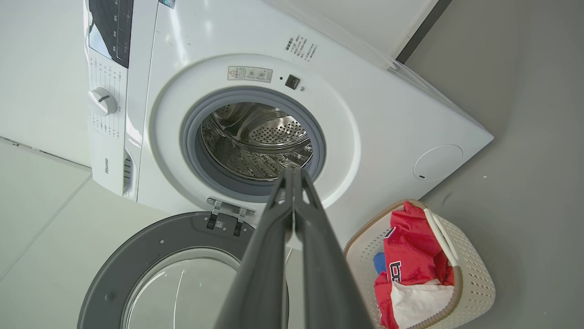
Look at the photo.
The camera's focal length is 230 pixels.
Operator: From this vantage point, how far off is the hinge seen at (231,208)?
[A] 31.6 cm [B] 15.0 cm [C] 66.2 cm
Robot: C
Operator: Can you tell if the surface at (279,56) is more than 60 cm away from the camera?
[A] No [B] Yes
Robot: A
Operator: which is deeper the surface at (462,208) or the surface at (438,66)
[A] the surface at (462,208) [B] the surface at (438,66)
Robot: B
